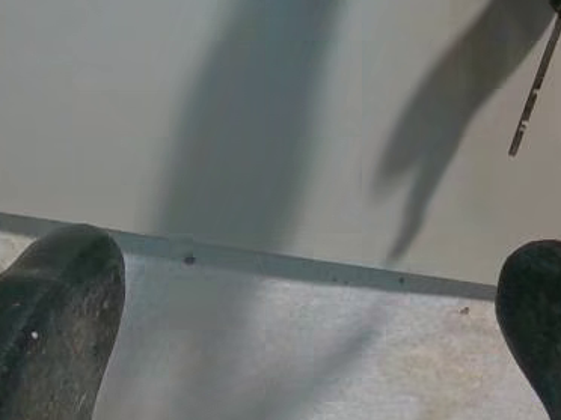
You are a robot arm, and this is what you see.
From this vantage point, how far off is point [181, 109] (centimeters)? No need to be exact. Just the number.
19
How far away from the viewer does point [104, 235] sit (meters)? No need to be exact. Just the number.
0.10
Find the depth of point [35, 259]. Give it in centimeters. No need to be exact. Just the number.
8
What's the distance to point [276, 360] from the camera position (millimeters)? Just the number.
244
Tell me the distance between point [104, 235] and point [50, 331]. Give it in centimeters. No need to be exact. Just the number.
3
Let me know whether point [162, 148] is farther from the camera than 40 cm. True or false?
false
